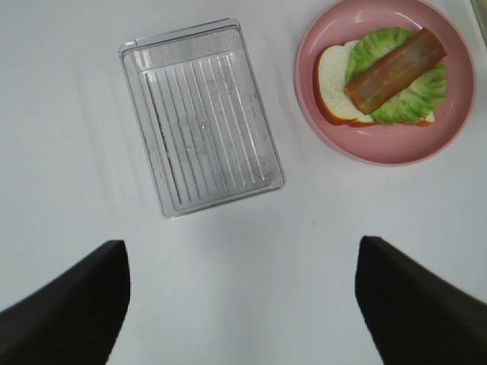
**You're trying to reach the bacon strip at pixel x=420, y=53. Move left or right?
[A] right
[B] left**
[A] right

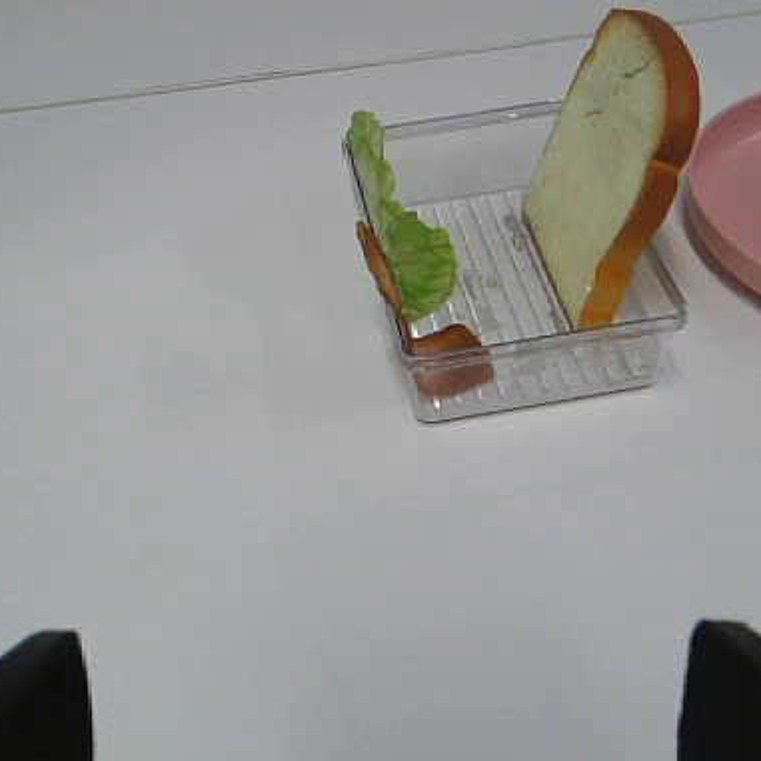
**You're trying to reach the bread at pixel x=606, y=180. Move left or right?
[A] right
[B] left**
[A] right

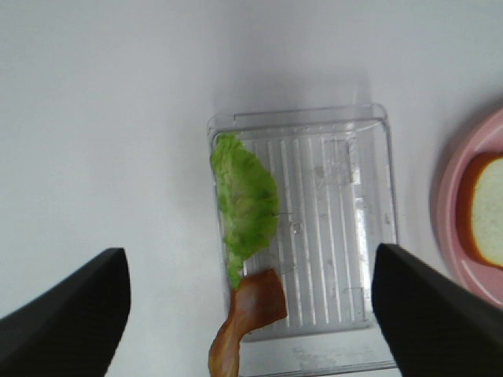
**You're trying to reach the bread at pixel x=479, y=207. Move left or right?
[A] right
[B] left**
[A] right

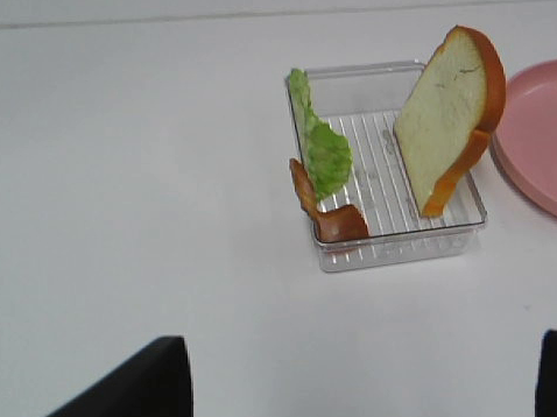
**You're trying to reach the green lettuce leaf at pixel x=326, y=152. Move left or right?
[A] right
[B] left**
[B] left

